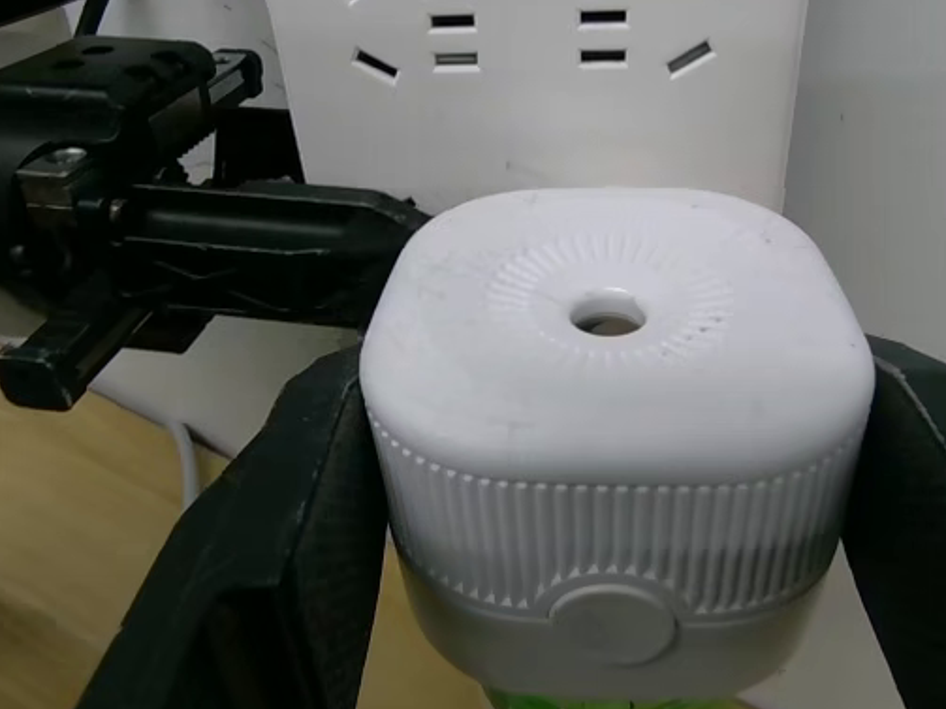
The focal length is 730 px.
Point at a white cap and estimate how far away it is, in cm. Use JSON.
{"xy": [619, 503], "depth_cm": 6.9}
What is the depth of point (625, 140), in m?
0.120
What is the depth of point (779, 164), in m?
0.126
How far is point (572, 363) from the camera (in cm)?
7.5
